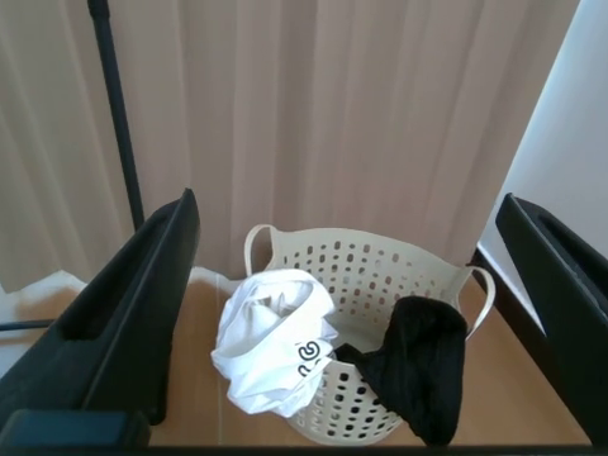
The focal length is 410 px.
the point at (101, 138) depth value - 97.8 cm
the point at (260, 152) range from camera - 102.8 cm
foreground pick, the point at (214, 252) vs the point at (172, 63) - the point at (172, 63)
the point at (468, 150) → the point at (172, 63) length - 77.9 cm
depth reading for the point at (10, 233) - 104.7 cm
